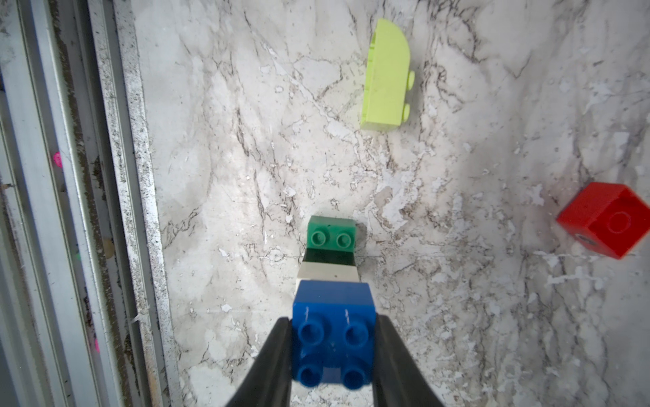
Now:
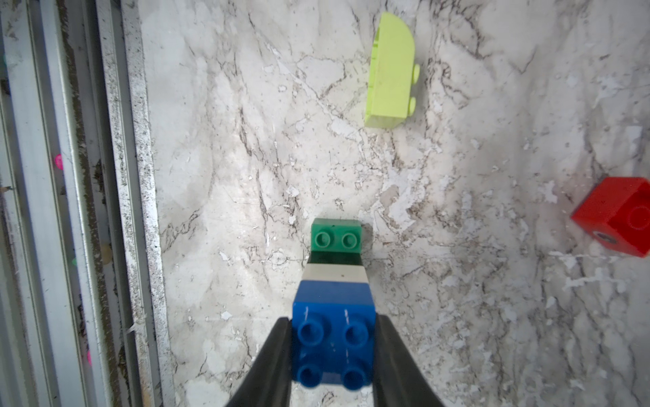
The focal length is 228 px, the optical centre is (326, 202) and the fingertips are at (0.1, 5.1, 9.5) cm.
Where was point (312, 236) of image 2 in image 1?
[309, 235]
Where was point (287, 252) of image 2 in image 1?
[284, 249]
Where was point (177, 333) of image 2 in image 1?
[180, 324]
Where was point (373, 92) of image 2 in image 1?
[369, 98]
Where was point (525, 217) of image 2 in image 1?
[513, 218]
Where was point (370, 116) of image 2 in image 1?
[365, 120]
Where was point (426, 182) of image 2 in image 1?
[419, 184]
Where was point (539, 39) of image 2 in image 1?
[534, 44]
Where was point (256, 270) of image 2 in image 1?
[254, 266]
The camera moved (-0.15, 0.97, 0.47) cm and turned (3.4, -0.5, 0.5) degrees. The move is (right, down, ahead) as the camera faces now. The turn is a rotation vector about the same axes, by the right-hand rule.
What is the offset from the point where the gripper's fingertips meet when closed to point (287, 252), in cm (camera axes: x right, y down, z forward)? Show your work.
Same point in image 1: (284, 249)
Lens distortion: small
Without the rotation = (284, 249) rotated by (-3.4, 0.5, -0.5) degrees = (286, 264)
Parallax in y = 264 − 252 = 12 px
Pixels from centre = 264 − 202 = 62 px
Depth = (focal length × move down − pixels from centre × move ahead) / parallax = (228 × 0.97 − 62 × 0.47) / 12 = (221.16 − 29.14) / 12 = 192.02 / 12 = 16.0 cm
Right of the camera ≈ -2.8 cm
Down from the camera ≈ 3.3 cm
From the fingertips = (right, down, depth) − fingertips = (-2.8, 3.3, 16.0) − (0.1, 5.1, 9.5) = (-2.9, -1.8, 6.5) cm
Would closing now pinch that exact spot? no
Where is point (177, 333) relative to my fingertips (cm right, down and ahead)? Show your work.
Same point in image 1: (180, 324)
Lens distortion: small, but non-square pixels can throw off triangulation
Depth by eye ≈ 17.5 cm
Right of the camera ≈ -11.5 cm
Down from the camera ≈ 9.4 cm
From the fingertips = (right, down, depth) − fingertips = (-11.5, 9.4, 17.5) − (0.1, 5.1, 9.5) = (-11.6, 4.3, 8.0) cm
Would closing now pinch that exact spot? no
